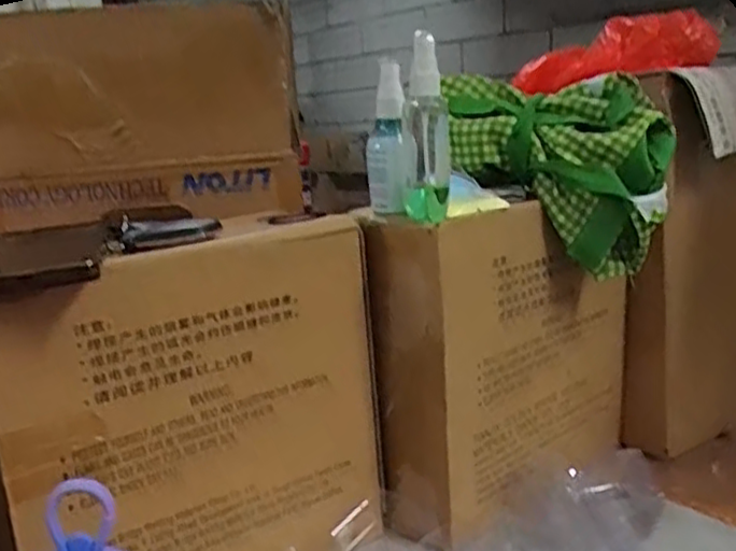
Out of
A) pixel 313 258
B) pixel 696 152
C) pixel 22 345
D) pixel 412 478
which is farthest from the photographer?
pixel 696 152

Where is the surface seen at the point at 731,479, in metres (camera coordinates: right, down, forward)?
(0.351, 0.197, 0.718)

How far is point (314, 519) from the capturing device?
59.2 centimetres

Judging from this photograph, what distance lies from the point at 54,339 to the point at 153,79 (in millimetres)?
314

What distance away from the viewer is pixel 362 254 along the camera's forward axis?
58.4cm

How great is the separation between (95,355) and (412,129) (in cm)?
28.3

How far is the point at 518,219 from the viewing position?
0.60 m

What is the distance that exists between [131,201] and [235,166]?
0.11 metres

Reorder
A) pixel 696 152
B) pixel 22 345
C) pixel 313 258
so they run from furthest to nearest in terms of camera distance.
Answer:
pixel 696 152, pixel 313 258, pixel 22 345

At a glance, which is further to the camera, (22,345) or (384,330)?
(384,330)

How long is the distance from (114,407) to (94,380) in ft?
0.08

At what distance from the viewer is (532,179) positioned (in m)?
0.65

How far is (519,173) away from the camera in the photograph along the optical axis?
670 millimetres

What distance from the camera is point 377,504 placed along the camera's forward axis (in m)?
0.62

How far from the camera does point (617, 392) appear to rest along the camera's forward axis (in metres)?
0.76

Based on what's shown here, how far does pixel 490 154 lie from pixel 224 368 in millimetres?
304

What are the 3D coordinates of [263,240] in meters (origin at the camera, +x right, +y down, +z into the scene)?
(-0.077, -0.026, 0.546)

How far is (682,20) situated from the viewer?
0.74 meters

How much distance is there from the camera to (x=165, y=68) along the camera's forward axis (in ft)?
2.22

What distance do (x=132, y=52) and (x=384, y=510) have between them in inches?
16.87

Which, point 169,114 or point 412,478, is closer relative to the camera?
point 412,478

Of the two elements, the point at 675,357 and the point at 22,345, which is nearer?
the point at 22,345

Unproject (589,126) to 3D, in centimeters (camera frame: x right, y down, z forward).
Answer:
(18.9, -12.7, 63.4)
